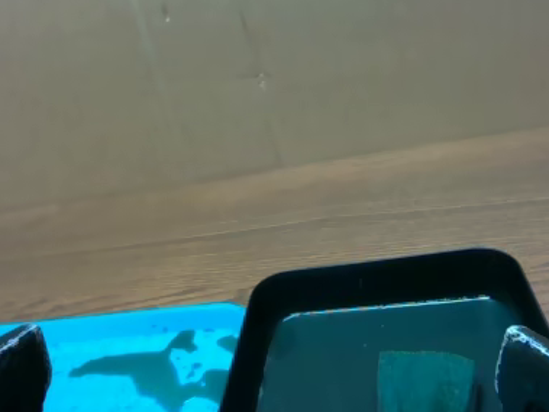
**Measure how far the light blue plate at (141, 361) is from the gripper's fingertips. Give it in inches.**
~12.5 in

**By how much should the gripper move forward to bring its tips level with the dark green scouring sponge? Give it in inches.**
~4.3 in

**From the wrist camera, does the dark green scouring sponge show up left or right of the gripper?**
right

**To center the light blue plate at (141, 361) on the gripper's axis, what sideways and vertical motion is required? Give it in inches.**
left: 4.1 in, down: 8.5 in

